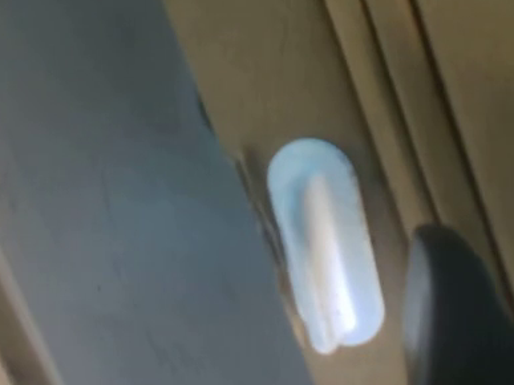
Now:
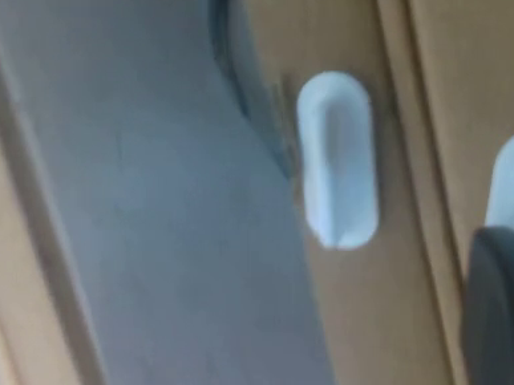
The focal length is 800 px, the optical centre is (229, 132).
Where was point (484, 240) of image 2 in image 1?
on the gripper
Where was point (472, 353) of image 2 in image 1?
on the gripper
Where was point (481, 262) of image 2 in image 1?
on the gripper
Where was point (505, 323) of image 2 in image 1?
on the gripper
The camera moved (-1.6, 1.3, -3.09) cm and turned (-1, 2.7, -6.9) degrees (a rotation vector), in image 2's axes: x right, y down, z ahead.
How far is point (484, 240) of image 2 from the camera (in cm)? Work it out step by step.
Match in image 1: it moves with the camera, so can't triangulate
Depth ≈ 10.9 cm
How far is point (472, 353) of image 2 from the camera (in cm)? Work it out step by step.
Match in image 1: it moves with the camera, so can't triangulate
Depth ≈ 11.1 cm
